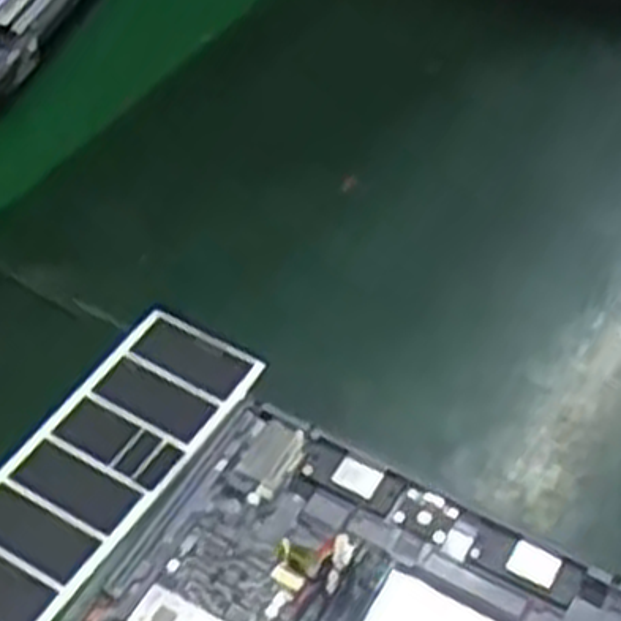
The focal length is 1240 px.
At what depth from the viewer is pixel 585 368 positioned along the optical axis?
0.553m

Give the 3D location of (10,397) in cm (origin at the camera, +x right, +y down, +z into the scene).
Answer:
(-12.3, 3.5, 50.1)

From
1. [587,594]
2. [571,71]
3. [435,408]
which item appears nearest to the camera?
[587,594]

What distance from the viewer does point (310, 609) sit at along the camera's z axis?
1.410ft

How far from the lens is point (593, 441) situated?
518mm

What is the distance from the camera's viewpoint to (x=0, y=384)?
50.3cm

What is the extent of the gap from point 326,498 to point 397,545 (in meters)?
0.031

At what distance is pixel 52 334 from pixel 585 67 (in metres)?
0.351

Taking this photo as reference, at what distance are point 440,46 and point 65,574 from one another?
0.398 metres

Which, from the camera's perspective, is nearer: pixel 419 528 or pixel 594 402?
pixel 419 528

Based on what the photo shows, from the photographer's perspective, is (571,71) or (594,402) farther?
(571,71)

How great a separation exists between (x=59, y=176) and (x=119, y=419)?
22.2 cm

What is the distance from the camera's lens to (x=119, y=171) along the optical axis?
2.193ft

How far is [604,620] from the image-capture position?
0.438 metres

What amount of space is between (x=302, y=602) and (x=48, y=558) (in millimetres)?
99

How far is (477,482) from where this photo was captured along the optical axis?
505 mm

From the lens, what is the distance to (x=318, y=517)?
0.453m

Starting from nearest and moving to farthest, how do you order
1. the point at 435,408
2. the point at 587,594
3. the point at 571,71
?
the point at 587,594 → the point at 435,408 → the point at 571,71

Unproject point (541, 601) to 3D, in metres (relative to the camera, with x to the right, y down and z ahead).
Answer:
(0.082, 0.104, 0.442)

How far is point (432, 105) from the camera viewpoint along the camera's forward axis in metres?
0.643

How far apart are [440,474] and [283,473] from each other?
79 mm

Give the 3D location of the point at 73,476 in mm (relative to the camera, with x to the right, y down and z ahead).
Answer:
(-94, 65, 484)

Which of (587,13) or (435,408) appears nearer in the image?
(435,408)
